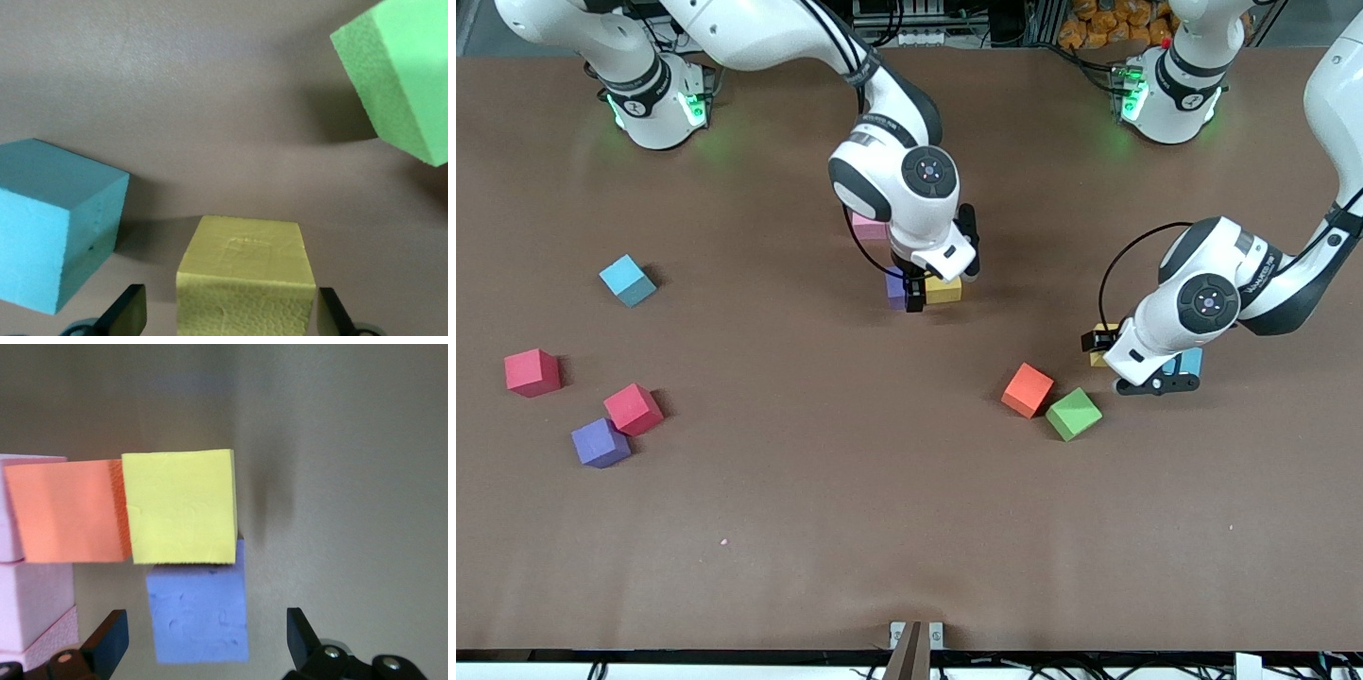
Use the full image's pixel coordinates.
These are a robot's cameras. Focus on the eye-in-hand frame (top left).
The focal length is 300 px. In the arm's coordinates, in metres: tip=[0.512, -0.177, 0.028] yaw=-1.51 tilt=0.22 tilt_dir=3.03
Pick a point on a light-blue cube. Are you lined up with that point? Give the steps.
Light-blue cube: at (54, 222)
Spot straight below the gripper: (231, 303)
Offset right in the image ≈ -0.071 m
Offset up in the image ≈ 0.058 m
Image right, in the arm's axes = (cos(yaw), sin(yaw)) = (cos(-1.51), sin(-1.51)) = (0.061, -0.998)
Image up, in the arm's axes = (-sin(yaw), cos(yaw)) = (0.998, 0.061)
Move = offset right × image right + offset up × image up = -0.071 × (0.061, -0.998) + 0.058 × (0.998, 0.061) = (0.054, 0.074) m
Target = tip + move = (0.512, -0.177) + (0.054, 0.074) = (0.566, -0.103) m
Distance to move = √(0.054² + 0.074²) = 0.092 m
Lined up (within 0.02 m)? 0.092 ≥ 0.02, so no
